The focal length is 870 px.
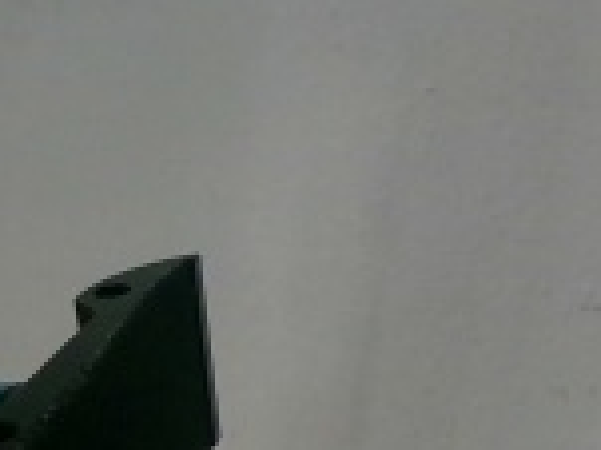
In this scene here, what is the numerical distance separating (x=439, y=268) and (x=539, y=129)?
1.90 inches

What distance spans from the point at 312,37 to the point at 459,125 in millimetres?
46

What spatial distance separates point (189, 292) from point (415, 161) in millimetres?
138

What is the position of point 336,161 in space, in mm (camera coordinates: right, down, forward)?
(11, -17, 237)

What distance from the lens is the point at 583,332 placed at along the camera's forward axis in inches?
9.69

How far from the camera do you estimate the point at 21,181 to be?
236 mm

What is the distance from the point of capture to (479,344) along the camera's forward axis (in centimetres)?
24.6

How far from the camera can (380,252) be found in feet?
0.791

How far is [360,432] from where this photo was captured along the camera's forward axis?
0.817 ft

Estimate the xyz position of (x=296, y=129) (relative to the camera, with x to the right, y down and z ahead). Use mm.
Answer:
(0, -25, 235)

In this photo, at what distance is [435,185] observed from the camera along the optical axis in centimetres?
23.8

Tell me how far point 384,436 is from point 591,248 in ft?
0.266

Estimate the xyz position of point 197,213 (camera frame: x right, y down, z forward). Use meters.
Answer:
(-0.026, -0.003, 0.238)

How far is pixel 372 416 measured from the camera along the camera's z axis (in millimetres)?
248

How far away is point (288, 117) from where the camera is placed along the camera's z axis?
23.5cm

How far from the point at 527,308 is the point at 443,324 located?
0.025 meters

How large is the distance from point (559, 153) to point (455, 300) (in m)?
0.051

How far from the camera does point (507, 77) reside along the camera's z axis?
234 mm
